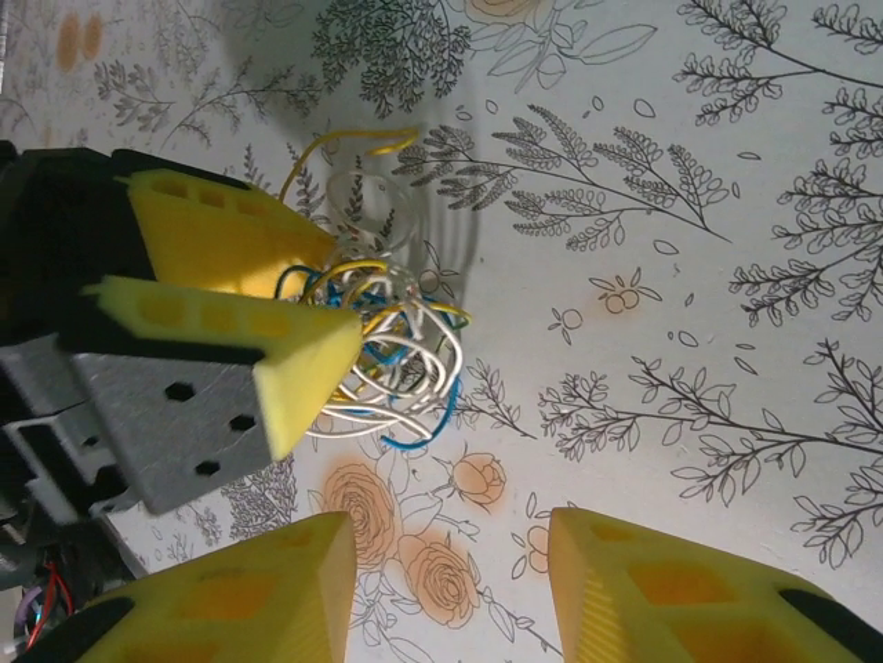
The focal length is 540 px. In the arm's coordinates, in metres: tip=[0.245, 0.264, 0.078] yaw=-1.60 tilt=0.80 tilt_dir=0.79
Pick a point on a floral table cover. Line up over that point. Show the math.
Floral table cover: pixel (645, 178)
Spot straight below the gripper: (595, 474)
Error right in the image ~ 0.017 m
Error up in the image ~ 0.078 m
Image right, in the arm's axes = (cos(yaw), sin(yaw)) = (cos(-1.60), sin(-1.60)) = (-0.029, -1.000)
Image up, in the arm's axes = (-sin(yaw), cos(yaw)) = (1.000, -0.029)
Move = error right * image right + error up * image up = 0.017 * (-0.029, -1.000) + 0.078 * (1.000, -0.029) = (0.078, -0.019) m
Goal = tip + move = (0.245, 0.264) + (0.078, -0.019) = (0.323, 0.245) m
Distance to move = sqrt(0.078**2 + (-0.019)**2) = 0.080 m
Lined up before moving (within 0.02 m)? 0.080 >= 0.02, so no
